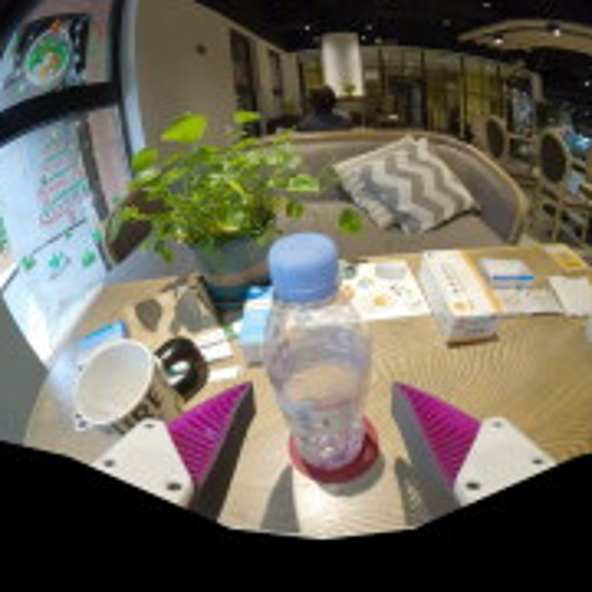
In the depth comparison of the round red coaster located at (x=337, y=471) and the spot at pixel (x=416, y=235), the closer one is the round red coaster located at (x=337, y=471).
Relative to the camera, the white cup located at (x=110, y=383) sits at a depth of 22 cm.
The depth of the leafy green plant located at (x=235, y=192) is 34 cm.
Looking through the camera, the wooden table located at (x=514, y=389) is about 25 cm away.
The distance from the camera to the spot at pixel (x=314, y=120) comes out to 167 cm.
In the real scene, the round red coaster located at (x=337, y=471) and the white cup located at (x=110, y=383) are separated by 23 cm, point to point.
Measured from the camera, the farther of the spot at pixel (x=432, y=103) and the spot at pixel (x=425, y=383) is the spot at pixel (x=432, y=103).
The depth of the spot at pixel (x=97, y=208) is 121 cm.
